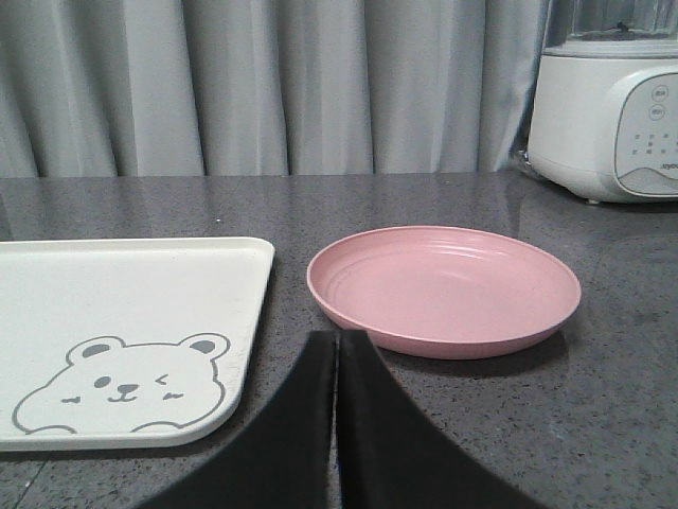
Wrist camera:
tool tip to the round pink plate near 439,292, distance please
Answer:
My estimate: 308 mm.
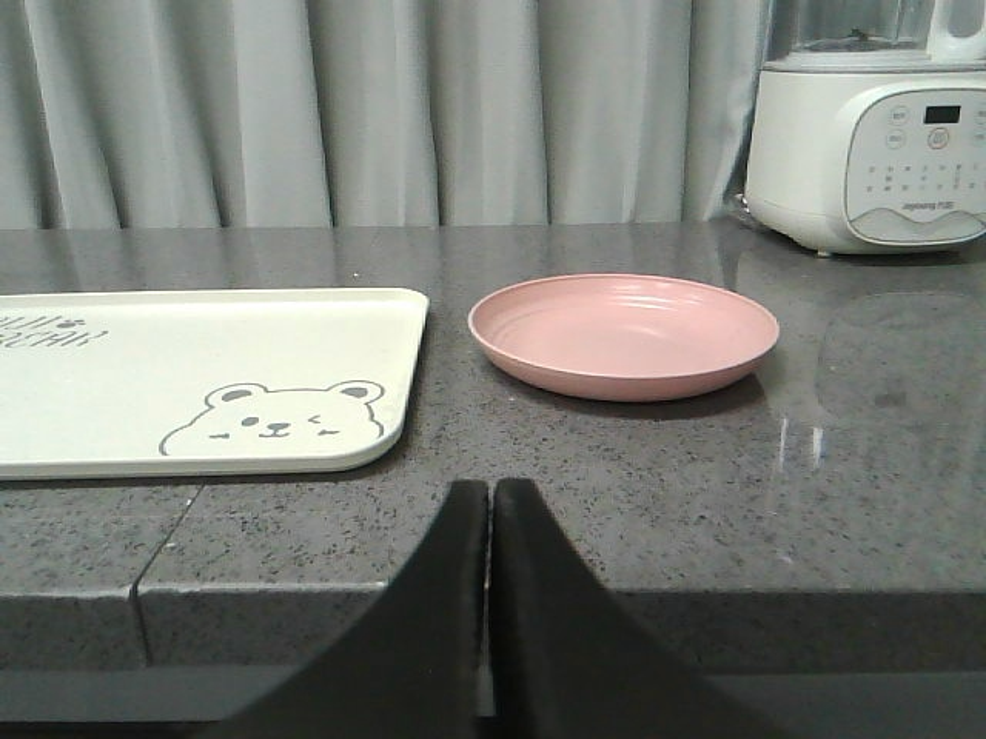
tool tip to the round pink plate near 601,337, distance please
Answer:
My estimate: 413 mm.
